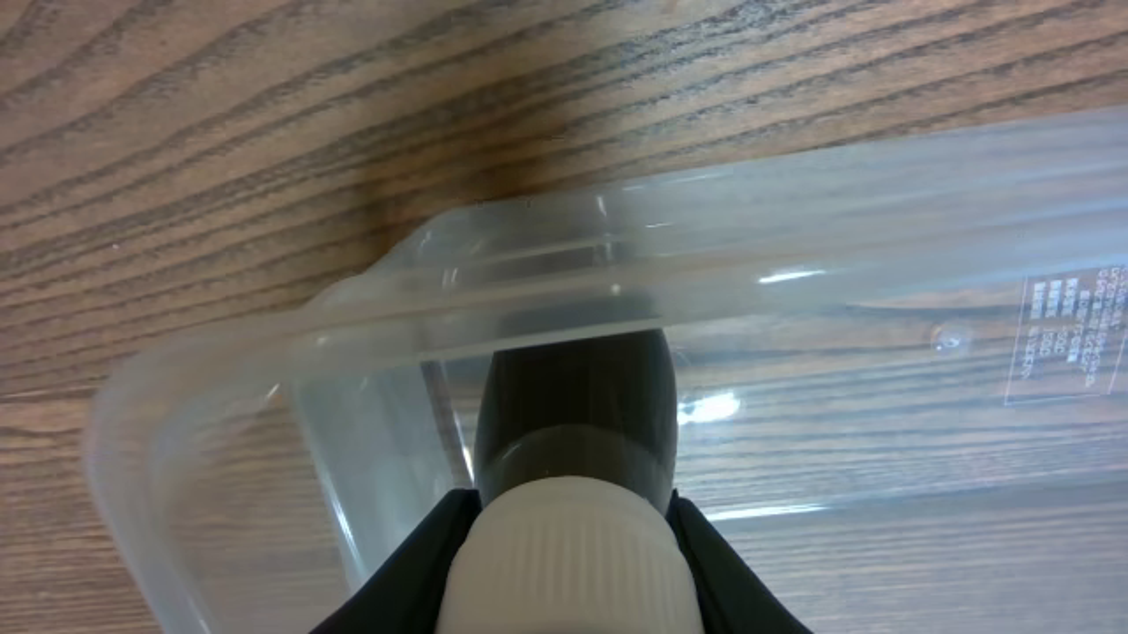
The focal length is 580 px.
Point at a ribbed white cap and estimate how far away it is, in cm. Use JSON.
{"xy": [570, 566], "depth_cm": 6.4}
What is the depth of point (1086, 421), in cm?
17.5
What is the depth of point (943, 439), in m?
0.178
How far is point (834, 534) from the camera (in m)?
0.194
